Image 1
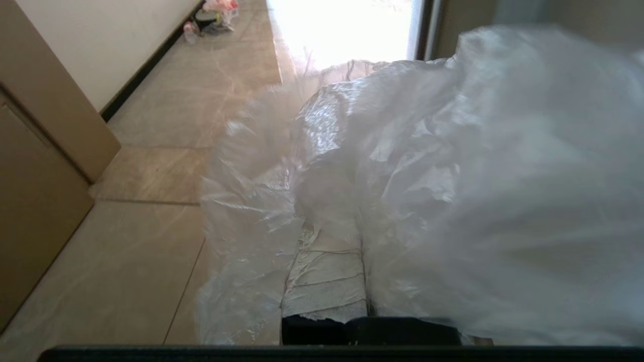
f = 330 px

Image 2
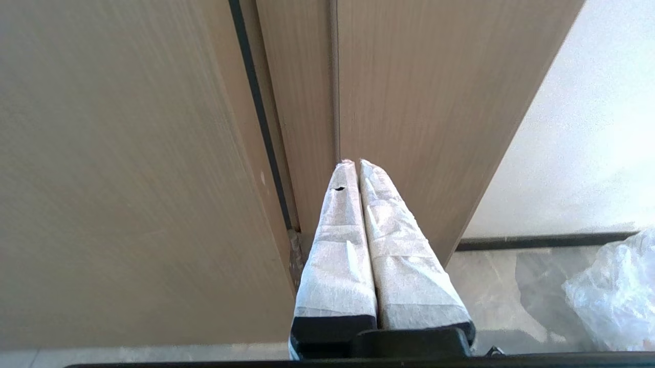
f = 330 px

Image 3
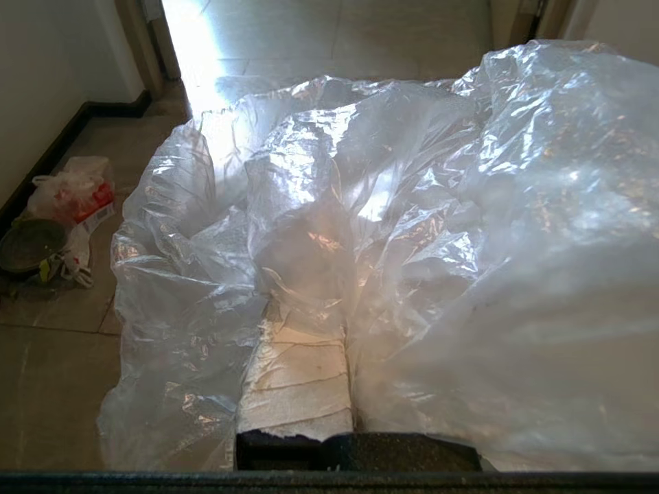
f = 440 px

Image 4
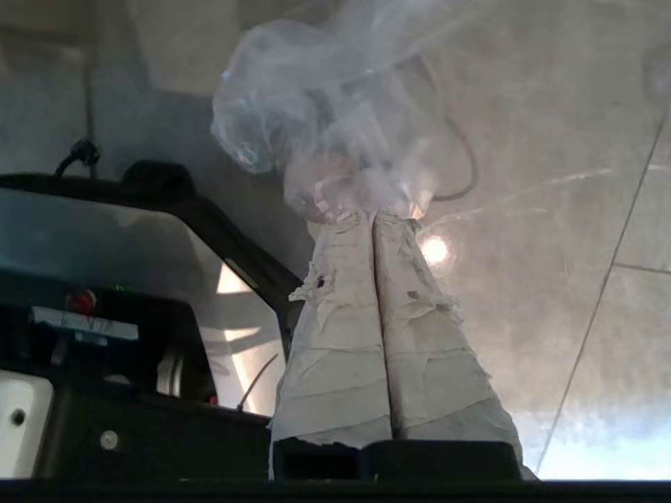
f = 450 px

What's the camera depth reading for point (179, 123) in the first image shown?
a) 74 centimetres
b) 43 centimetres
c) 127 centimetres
c
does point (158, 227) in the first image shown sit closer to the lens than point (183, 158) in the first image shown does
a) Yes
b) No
a
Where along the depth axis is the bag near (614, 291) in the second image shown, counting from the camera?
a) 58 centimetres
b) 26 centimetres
a
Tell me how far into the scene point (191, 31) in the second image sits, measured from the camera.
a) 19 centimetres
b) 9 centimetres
a
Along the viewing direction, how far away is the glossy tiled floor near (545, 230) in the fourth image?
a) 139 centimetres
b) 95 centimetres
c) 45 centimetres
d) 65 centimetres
d
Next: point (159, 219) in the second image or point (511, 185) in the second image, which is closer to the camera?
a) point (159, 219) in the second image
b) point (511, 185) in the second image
a
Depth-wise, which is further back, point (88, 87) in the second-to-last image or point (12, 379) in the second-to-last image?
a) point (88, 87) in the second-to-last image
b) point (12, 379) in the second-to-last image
a
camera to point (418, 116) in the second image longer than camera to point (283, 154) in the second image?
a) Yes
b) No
b
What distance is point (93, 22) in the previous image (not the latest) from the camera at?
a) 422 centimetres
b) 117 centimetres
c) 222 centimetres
b
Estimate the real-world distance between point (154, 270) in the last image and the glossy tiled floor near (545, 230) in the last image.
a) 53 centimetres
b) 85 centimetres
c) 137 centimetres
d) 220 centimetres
a
